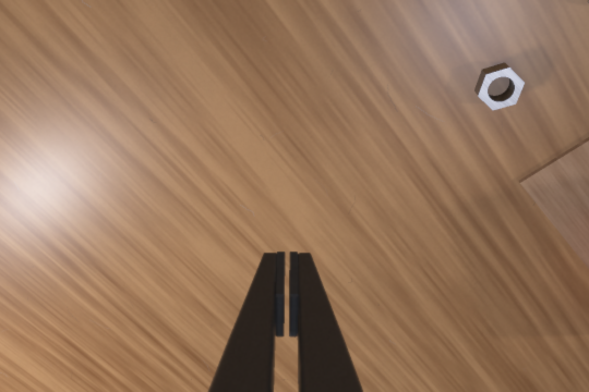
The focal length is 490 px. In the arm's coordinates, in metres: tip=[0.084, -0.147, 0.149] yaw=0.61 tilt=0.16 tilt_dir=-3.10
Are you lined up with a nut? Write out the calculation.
Nut: pixel (504, 97)
Going straight down, the gripper lands at: (323, 108)
Gap right in the image ≈ 0.075 m
Gap up in the image ≈ 0.012 m
Image right, in the arm's axes = (cos(yaw), sin(yaw)) = (cos(0.61), sin(0.61)) = (0.820, 0.573)
Image up, in the arm's axes = (-sin(yaw), cos(yaw)) = (-0.573, 0.820)
Move = gap right × image right + gap up × image up = 0.075 × (0.820, 0.573) + 0.012 × (-0.573, 0.820) = (0.055, 0.053) m
New position = tip + move = (0.084, -0.147) + (0.055, 0.053) = (0.139, -0.094) m
Length of the move = √(0.055² + 0.053²) = 0.076 m
Lined up (within 0.02 m)? 0.076 ≥ 0.02, so no
